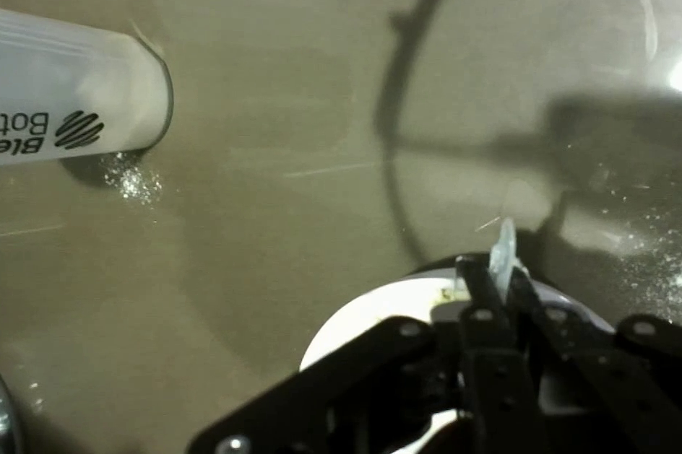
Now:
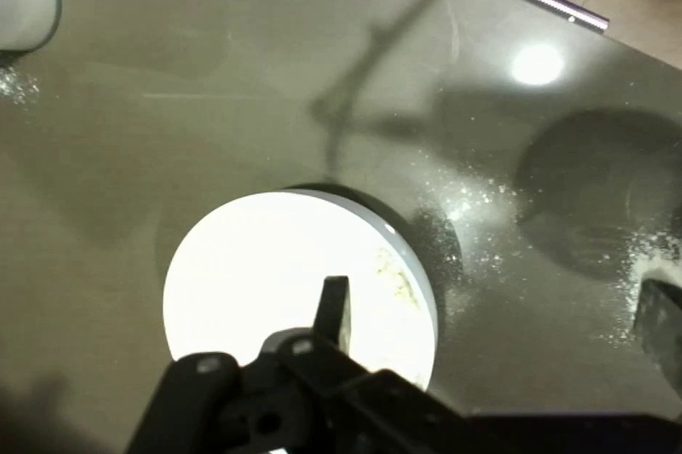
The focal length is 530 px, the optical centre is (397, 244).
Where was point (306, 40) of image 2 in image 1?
[436, 72]
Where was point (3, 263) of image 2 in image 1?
[146, 371]
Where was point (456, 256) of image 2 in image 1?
out of view
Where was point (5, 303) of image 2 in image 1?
[151, 414]
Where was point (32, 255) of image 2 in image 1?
[171, 362]
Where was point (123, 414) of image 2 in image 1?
out of view
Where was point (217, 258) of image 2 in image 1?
hidden
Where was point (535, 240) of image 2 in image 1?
out of view
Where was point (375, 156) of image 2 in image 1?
[546, 207]
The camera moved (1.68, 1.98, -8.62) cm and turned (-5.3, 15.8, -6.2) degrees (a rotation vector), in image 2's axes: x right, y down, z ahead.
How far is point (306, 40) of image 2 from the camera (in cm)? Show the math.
In image 1: (436, 72)
Lens distortion: small
Corrected for the turn = (436, 72) rotated by (5.3, -15.8, 6.2) degrees = (310, 10)
Parallax in y = 10 - 40 = -30 px
Pixels from centre = 10 - 244 = -234 px
Depth = (focal length · move down - pixels from centre · move ahead) / parallax = (530 · 1.98 - (-234) · (-8.62)) / (-30) = (1049.4 - 2017.08) / (-30) = -967.68 / (-30) = 32.3 cm
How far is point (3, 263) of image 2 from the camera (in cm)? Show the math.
In image 1: (146, 371)
Lens distortion: small
Corrected for the turn = (146, 371) rotated by (5.3, -15.8, 6.2) degrees = (-72, 299)
Parallax in x = -72 - 3 = -75 px
Pixels from centre = -72 - 397 = -469 px
Depth = (focal length · move right - pixels from centre · move ahead) / parallax = (530 · 1.68 - (-469) · (-8.62)) / (-75) = (890.4 - 4042.78) / (-75) = -3152.38 / (-75) = 42.0 cm
